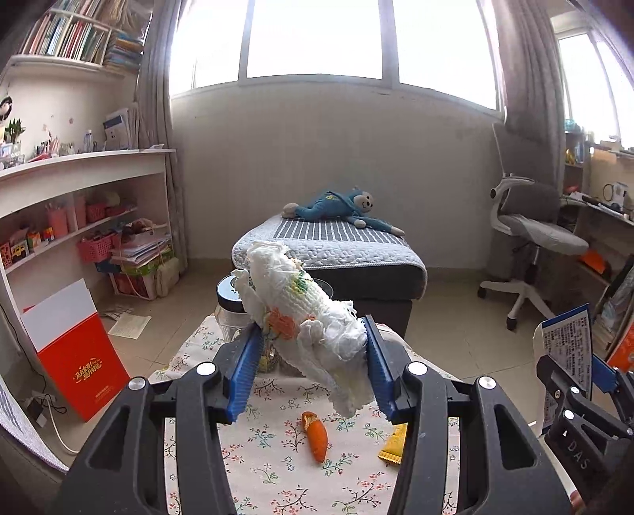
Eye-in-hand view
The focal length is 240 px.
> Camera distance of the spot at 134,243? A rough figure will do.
Around 92 cm.
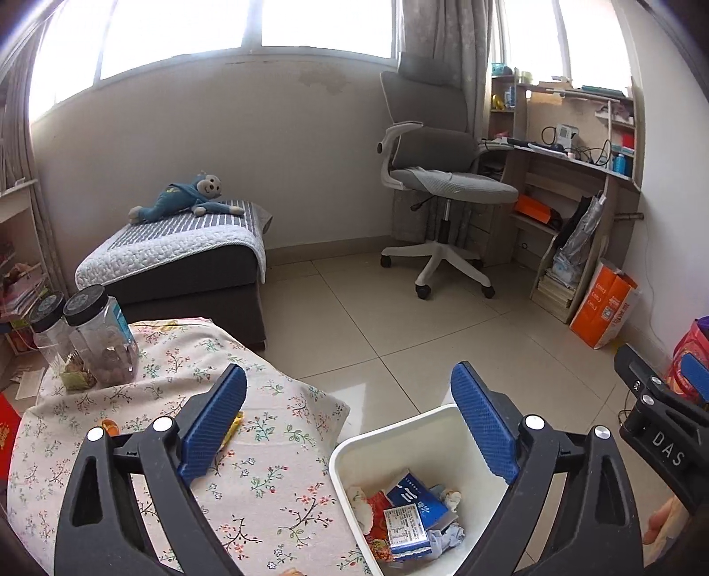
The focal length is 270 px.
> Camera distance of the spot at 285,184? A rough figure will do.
Around 117 cm.
